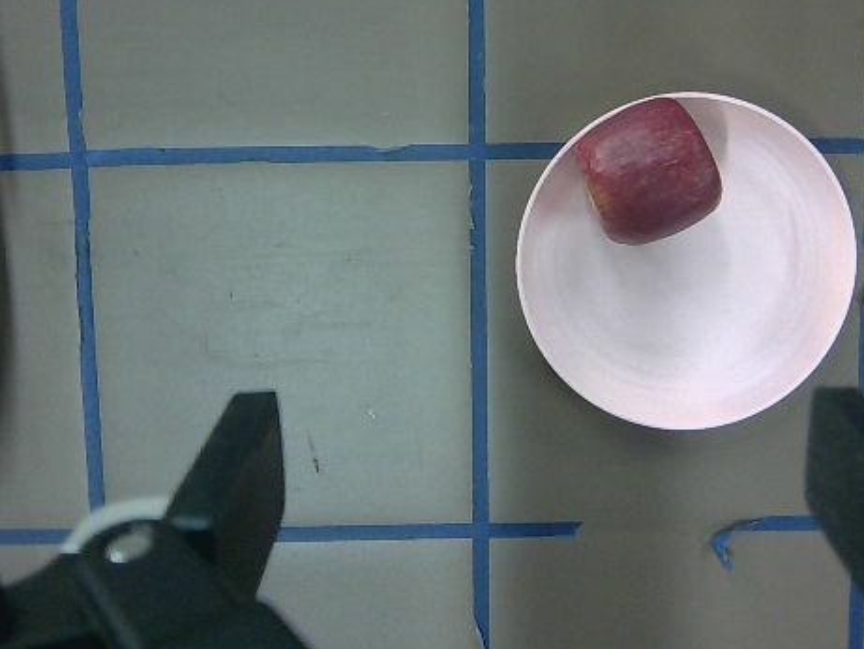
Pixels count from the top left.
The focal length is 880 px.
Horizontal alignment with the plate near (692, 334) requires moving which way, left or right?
right
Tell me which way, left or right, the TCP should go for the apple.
right
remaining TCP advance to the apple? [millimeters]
298 millimetres
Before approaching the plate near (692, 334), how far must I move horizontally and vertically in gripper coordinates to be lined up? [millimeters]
109 millimetres right, 119 millimetres down
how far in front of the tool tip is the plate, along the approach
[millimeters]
359 millimetres
